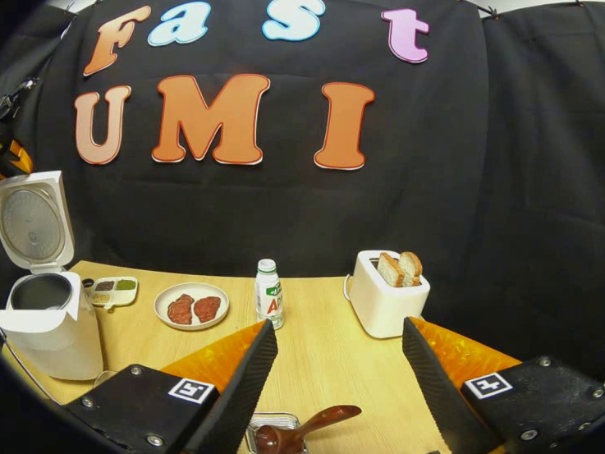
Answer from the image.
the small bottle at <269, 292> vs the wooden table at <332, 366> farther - The small bottle
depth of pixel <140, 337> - 49 centimeters
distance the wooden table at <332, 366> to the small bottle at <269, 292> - 22 centimeters
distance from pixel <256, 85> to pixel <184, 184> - 41 centimeters
